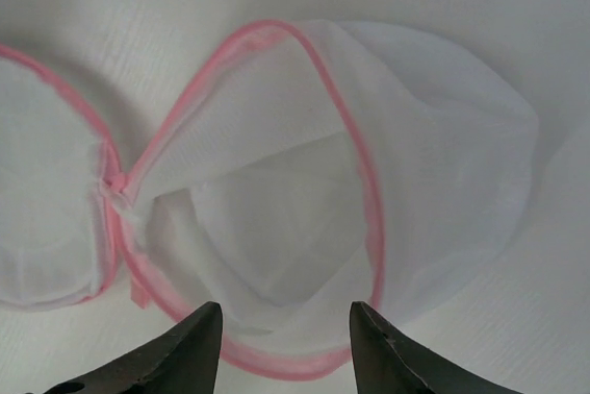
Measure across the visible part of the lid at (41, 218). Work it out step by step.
True span ≈ 15.9 cm
Edge pixels: (41, 65), (41, 309)
Span in pixels = 309 - 65 = 244 px
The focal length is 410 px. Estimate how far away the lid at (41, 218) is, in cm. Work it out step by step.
Depth = focal length × true span / span in pixels = 410 × 15.9 / 244 = 26.7 cm
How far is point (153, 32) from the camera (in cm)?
21.5
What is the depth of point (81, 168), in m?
0.246
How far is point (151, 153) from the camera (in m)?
0.227
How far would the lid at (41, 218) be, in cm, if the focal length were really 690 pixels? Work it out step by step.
Depth = focal length × true span / span in pixels = 690 × 15.9 / 244 = 45.0 cm
